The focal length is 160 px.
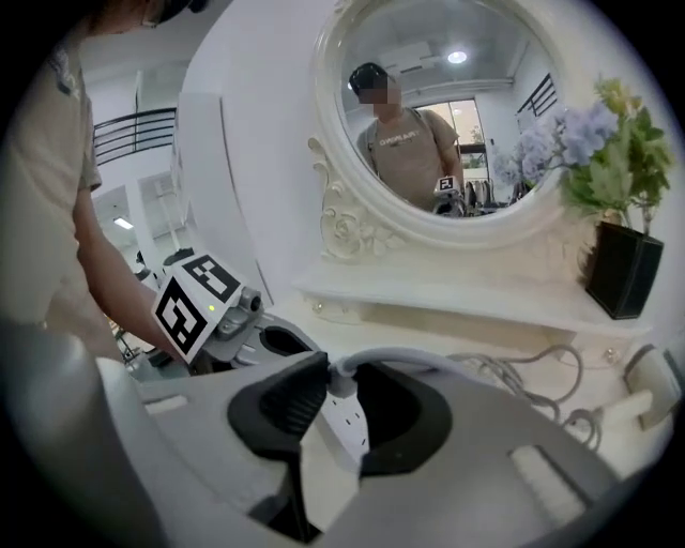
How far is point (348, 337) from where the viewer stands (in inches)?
12.75

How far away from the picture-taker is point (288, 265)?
700mm

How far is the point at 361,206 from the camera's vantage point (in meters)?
0.335

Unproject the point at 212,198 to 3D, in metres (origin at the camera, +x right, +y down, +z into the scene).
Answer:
(-0.694, -0.395, 0.681)

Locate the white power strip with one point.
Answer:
[346, 426]

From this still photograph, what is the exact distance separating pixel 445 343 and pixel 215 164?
47.51 inches

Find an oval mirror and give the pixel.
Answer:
(451, 118)

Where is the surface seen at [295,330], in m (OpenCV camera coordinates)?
(-0.061, 0.075, 0.201)

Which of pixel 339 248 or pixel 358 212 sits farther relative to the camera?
pixel 339 248

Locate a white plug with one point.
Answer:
(340,376)

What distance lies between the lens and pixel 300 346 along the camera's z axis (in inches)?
7.25

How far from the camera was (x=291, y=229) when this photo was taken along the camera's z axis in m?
0.585

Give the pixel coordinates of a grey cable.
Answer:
(428, 359)

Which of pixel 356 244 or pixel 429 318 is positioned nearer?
pixel 429 318

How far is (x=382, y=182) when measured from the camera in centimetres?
30.2

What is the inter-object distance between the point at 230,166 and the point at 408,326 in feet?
3.673

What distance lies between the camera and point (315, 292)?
0.350 meters

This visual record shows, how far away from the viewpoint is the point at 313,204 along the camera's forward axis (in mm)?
477

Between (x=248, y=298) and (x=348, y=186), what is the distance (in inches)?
11.61

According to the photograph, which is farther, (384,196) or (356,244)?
(356,244)

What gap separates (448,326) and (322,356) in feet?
0.964
